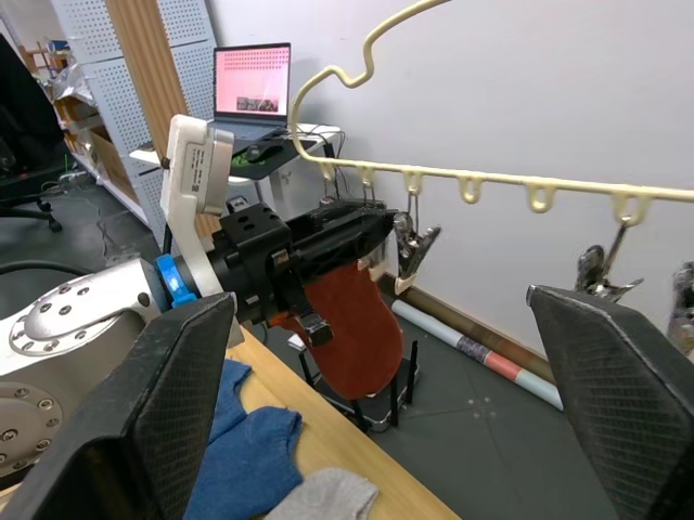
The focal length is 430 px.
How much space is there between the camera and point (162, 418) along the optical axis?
65 mm

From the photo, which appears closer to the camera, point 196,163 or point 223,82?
point 196,163

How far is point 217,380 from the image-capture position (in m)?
0.091

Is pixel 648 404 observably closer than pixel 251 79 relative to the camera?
Yes

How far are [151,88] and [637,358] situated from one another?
0.498m

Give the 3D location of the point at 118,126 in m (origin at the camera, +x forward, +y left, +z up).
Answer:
(1.522, 0.831, 0.481)

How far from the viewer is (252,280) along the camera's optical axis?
0.205 meters

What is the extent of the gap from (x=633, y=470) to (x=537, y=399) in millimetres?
1212

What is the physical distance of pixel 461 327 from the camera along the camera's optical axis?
132.3cm

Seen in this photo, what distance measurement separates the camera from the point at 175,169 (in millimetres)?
178

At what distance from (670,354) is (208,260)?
0.180 m

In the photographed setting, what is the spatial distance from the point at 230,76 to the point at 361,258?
52.61 inches

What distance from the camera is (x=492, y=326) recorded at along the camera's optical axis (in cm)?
127.6

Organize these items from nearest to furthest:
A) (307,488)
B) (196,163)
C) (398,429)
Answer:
(196,163) < (307,488) < (398,429)

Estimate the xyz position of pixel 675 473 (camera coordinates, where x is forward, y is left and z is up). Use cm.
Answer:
(6.1, -4.7, -3.1)

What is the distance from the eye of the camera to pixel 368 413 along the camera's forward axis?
1.089m

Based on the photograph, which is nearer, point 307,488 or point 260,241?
point 260,241

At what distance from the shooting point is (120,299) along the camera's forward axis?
0.190 metres

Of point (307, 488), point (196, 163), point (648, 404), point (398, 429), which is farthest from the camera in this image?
point (398, 429)

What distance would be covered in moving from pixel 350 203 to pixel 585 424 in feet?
0.627

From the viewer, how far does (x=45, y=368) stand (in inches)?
6.81

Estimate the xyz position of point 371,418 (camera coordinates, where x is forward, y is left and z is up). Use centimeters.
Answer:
(107.6, -5.9, -40.6)

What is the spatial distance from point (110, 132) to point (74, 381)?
160.6cm
